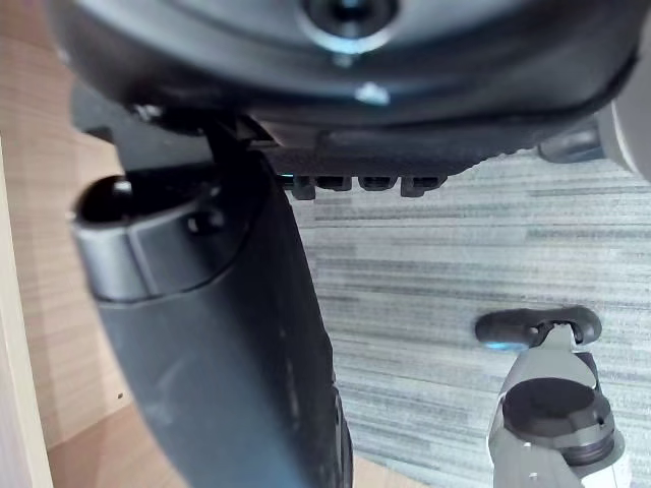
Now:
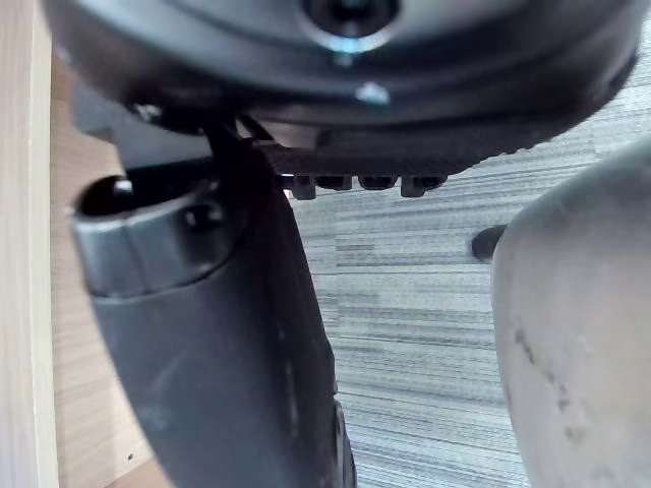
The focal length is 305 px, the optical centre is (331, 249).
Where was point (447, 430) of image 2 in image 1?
[415, 369]
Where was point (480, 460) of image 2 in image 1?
[444, 394]
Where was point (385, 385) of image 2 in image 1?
[360, 331]
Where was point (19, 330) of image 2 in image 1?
out of view
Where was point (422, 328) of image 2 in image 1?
[396, 279]
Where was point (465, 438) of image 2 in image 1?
[431, 376]
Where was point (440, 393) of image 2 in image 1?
[410, 337]
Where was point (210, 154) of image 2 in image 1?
on the gripper
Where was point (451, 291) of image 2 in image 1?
[424, 243]
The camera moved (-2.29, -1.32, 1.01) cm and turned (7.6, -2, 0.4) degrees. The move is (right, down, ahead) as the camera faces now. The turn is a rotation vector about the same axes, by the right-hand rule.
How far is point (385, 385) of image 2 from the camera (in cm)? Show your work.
In image 1: (360, 331)
Lens distortion: small
Without the rotation = (360, 331) rotated by (-7.6, 2, -0.4) degrees = (373, 376)
Shift in x = 373 - 385 = -12 px
Pixels from centre = 373 - 331 = 42 px
Depth = (focal length · move right - pixels from centre · move ahead) / shift = (305 · (-2.29) - 42 · 1.01) / (-12) = (-698.45 - 42.42) / (-12) = -740.87 / (-12) = 61.7 cm
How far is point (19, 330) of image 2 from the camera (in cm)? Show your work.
In image 1: out of view, so can't triangulate
Depth ≈ 29.1 cm
